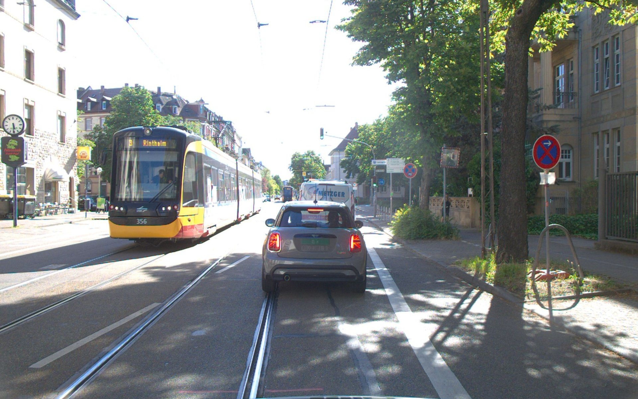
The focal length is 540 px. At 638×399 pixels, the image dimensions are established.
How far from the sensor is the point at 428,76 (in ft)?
61.2

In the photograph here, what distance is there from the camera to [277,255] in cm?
834

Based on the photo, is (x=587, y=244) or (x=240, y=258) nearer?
(x=240, y=258)

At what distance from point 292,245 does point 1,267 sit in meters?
7.66

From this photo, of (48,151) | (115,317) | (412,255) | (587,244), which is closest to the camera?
(115,317)

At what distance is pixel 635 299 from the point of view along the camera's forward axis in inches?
327

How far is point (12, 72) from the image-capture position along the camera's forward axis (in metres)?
33.5

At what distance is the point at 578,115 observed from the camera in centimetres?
2727

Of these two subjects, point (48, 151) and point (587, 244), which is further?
point (48, 151)

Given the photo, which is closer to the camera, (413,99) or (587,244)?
(587,244)

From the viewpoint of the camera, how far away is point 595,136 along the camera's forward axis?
26217mm

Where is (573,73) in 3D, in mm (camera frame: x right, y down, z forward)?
(13259, -6230, 28596)

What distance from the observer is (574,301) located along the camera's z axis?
8.46 metres

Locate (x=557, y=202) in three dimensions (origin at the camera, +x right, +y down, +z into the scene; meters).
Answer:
(11.80, 0.32, 27.12)

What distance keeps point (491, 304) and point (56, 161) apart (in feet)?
127

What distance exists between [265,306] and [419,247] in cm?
1086

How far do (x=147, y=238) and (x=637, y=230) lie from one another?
1345 centimetres

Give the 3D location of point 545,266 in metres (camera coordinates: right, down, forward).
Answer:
(4.34, 1.32, 10.55)

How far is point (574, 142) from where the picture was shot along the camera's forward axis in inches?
1073

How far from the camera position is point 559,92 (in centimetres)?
3165

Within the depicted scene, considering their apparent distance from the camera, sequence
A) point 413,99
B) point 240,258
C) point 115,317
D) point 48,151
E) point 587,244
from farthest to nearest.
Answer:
point 48,151 → point 413,99 → point 587,244 → point 240,258 → point 115,317

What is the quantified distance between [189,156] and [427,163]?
956 centimetres

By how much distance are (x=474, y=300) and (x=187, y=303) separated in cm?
445
